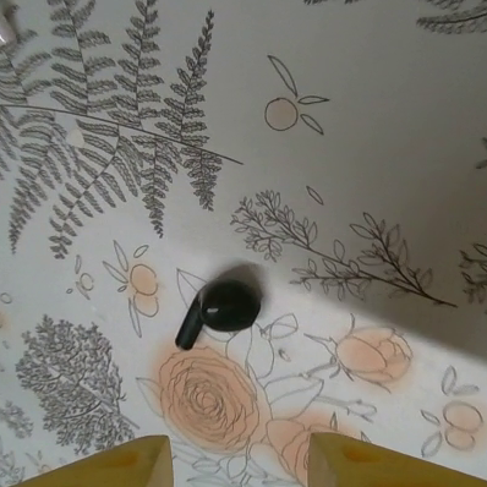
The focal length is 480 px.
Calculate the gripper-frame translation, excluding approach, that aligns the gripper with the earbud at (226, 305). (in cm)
0.3 cm left, 1.0 cm up
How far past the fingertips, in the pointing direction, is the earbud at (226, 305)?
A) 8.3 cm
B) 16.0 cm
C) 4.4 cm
C
